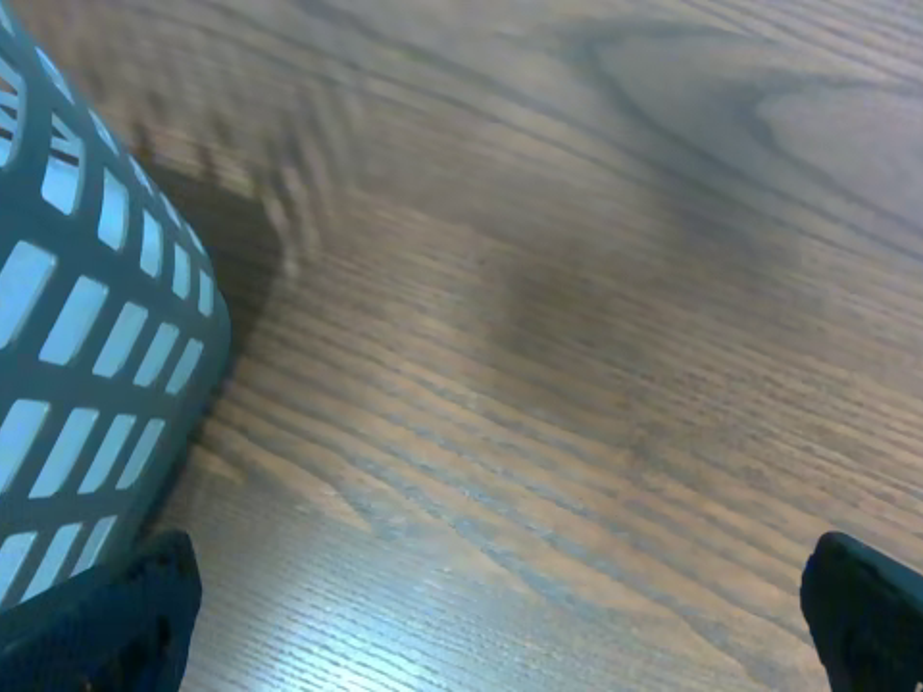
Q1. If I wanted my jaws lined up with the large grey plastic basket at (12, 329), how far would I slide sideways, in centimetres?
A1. 10.8 to the left

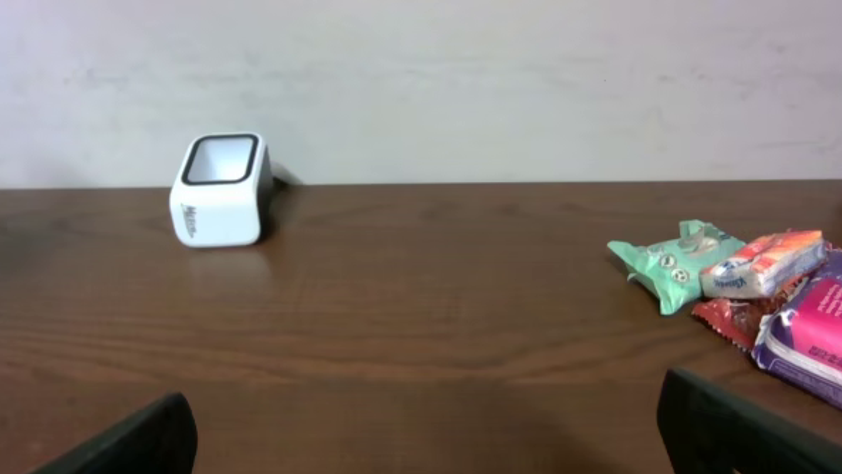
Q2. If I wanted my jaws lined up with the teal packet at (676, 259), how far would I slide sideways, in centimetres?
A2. 21.7 to the right

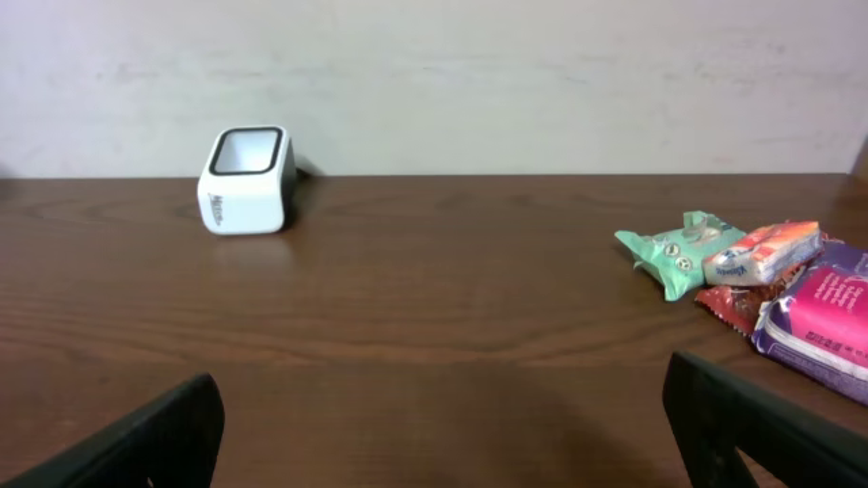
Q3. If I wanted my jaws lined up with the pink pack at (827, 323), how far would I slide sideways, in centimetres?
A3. 25.6 to the right

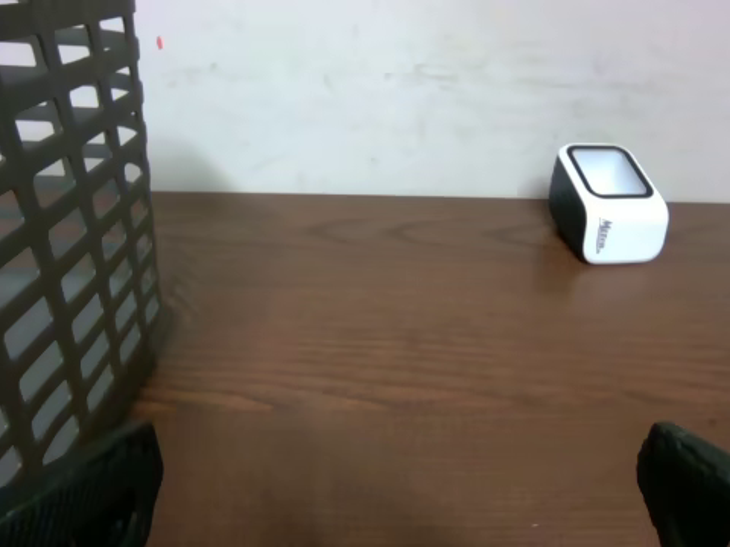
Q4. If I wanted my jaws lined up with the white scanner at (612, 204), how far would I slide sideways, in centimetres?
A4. 20.0 to the right

